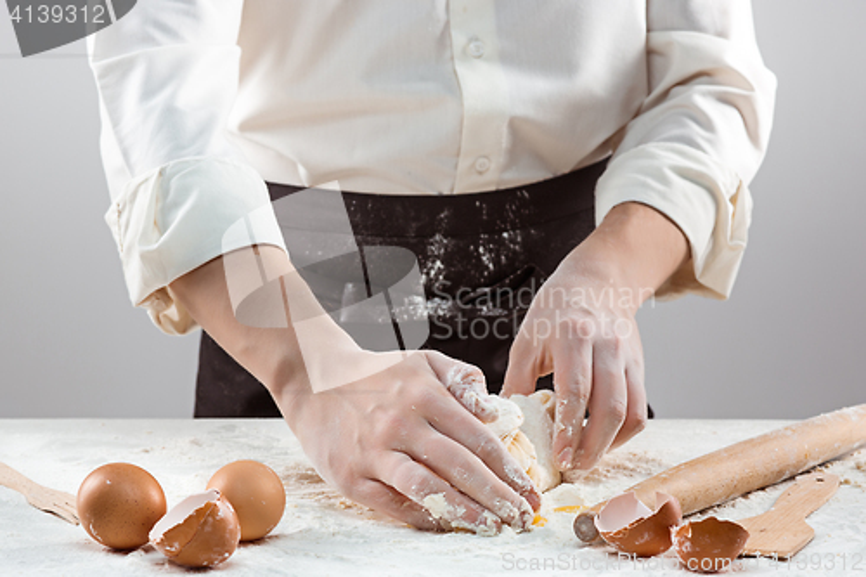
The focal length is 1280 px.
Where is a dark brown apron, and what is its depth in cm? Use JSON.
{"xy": [449, 262], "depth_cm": 101.4}
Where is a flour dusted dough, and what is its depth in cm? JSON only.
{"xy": [529, 434], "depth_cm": 84.9}
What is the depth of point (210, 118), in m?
0.888
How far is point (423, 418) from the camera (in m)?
0.768
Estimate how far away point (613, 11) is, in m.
1.019
